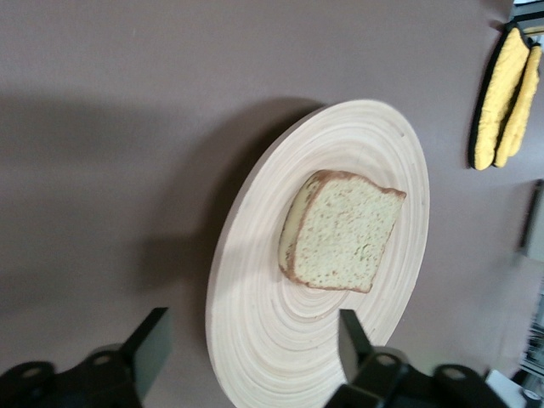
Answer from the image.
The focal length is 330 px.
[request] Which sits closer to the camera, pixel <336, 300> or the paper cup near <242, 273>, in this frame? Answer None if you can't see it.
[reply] None
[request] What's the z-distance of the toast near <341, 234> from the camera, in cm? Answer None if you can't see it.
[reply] 29.9
